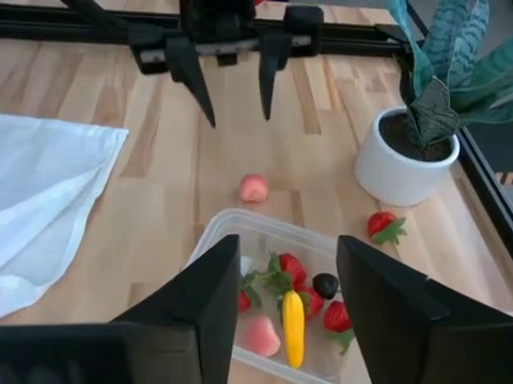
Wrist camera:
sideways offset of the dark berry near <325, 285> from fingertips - Right 4.6 centimeters
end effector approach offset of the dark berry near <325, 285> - 17.6 centimeters
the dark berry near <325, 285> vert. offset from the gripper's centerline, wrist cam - Down 13.9 centimeters
